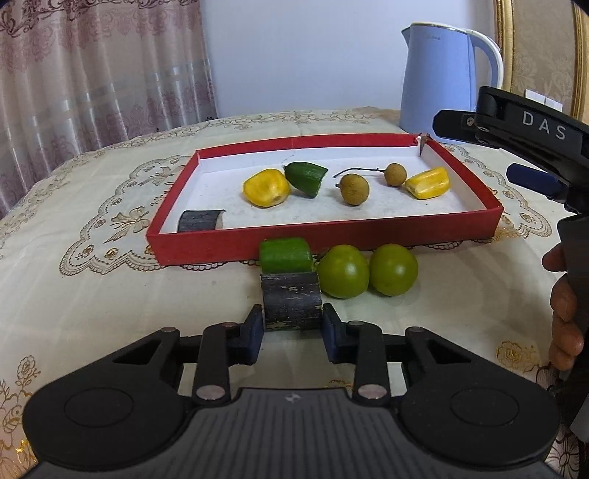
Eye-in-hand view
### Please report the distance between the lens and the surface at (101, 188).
I'd say 36.9 cm.

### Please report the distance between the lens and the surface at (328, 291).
I'd say 17.8 cm.

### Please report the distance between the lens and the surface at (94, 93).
I'd say 69.4 cm.

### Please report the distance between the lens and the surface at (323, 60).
I'd say 100.9 cm.

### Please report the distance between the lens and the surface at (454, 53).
I'd say 33.0 cm.

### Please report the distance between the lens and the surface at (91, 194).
I'd say 35.7 cm.

